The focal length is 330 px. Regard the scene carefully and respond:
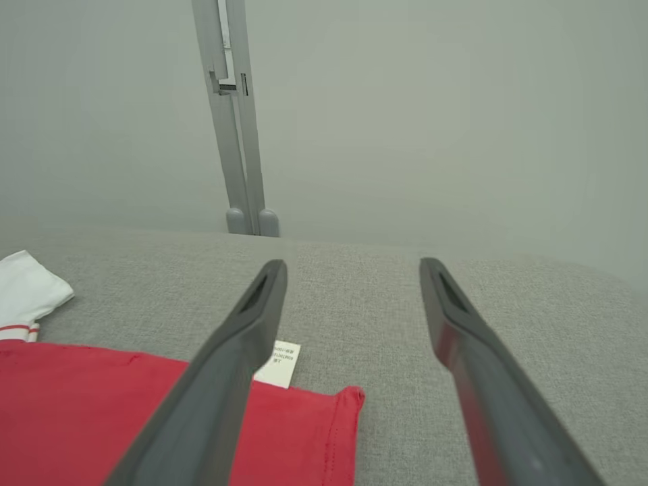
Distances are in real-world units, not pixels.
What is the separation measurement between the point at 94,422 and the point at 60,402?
0.03 m

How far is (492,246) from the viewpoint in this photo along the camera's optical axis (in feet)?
2.28

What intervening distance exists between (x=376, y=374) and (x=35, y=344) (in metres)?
0.26

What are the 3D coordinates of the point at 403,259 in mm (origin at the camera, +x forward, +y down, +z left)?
(382, 19, -93)

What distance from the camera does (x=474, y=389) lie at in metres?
0.07

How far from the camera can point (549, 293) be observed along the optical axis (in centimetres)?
34.0

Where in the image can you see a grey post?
(227,115)

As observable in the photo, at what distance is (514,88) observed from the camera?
521 mm

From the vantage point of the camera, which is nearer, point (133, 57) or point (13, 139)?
point (133, 57)

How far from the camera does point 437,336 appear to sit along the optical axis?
8.6cm

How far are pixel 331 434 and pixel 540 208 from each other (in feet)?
2.06

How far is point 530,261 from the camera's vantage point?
1.288 ft

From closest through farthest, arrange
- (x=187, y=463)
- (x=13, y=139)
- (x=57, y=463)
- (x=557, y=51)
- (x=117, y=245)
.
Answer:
(x=187, y=463) → (x=57, y=463) → (x=117, y=245) → (x=557, y=51) → (x=13, y=139)

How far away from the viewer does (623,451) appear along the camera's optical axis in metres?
0.21

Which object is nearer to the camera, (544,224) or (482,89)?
(482,89)

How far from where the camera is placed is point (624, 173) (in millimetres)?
576

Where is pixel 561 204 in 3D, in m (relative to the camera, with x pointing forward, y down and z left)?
(0.623, -0.076, -0.464)

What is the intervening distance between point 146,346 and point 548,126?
65.7 cm
